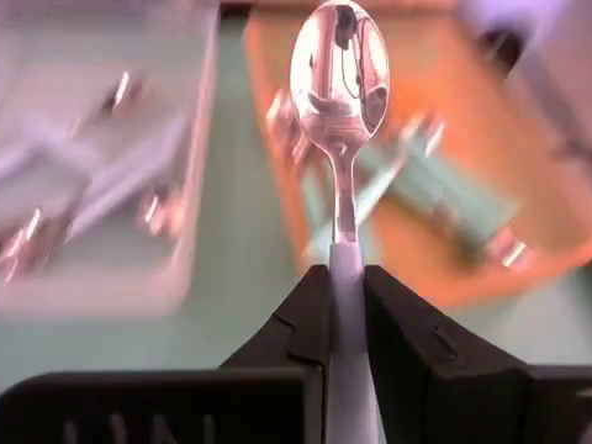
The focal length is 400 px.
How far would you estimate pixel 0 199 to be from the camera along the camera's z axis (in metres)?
0.29

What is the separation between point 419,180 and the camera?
29.7cm

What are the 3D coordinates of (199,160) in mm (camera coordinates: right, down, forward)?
(-75, -47, 316)

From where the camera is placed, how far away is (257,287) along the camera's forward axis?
263mm

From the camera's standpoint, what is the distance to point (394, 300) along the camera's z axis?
8.4cm

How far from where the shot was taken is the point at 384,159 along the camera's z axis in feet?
0.98

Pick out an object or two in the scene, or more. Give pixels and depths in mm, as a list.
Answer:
- pale-handled spoon (343,74): 125 mm

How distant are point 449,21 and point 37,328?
390mm

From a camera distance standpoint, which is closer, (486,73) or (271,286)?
(271,286)

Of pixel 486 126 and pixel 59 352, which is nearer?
pixel 59 352

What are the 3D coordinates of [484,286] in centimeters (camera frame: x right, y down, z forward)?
(11.7, 4.0, 24.4)

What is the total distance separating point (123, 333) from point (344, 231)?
18.6 centimetres

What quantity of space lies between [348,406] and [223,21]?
41.6cm

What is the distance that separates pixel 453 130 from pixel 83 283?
0.30 meters

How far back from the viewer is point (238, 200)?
0.30m

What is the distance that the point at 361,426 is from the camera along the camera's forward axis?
3.68 inches

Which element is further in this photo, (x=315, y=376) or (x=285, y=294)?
(x=285, y=294)

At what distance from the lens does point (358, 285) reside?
0.10m
